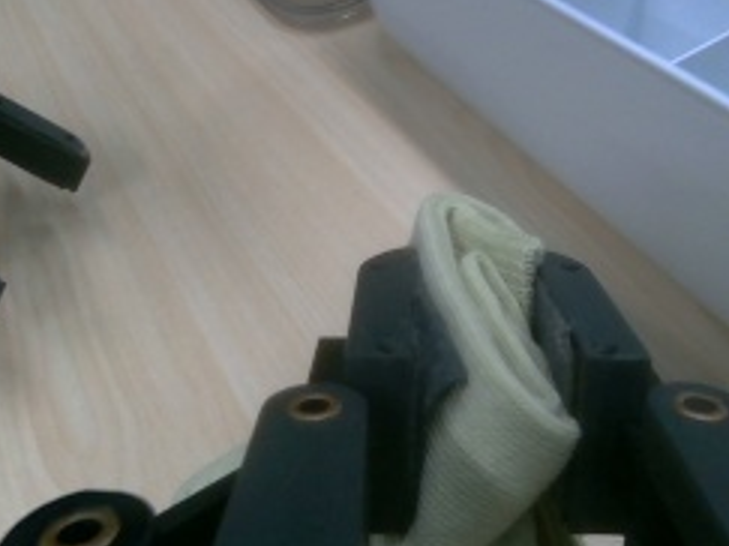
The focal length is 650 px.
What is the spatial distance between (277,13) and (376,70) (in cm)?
8.2

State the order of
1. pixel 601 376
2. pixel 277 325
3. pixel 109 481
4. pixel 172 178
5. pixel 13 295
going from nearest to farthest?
pixel 601 376
pixel 109 481
pixel 277 325
pixel 13 295
pixel 172 178

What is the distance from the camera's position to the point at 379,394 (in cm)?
7.4

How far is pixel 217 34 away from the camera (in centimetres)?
34.9

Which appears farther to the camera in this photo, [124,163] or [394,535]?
[124,163]

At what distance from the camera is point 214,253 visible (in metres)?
0.25

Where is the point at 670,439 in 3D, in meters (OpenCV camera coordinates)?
(0.030, 0.016, 0.063)

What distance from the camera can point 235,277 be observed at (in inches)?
9.56

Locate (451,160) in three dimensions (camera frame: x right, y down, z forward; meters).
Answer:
(0.035, -0.045, 0.256)

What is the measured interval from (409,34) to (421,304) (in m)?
0.22

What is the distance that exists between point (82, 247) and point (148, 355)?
6.8 cm

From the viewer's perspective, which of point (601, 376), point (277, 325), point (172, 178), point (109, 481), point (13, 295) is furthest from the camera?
point (172, 178)

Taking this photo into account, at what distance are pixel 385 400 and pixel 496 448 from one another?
0.046ft

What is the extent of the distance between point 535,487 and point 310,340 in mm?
149

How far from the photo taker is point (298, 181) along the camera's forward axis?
0.876 ft

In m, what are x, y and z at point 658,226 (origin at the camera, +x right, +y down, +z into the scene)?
(0.085, -0.013, 0.183)

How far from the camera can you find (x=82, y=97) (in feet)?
1.10

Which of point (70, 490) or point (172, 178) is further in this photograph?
point (172, 178)

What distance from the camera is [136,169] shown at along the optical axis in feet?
0.96

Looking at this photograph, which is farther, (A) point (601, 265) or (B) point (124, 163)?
(B) point (124, 163)

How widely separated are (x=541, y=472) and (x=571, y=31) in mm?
129

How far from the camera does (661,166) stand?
16.3 centimetres

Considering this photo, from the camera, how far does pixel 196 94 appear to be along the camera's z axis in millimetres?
319
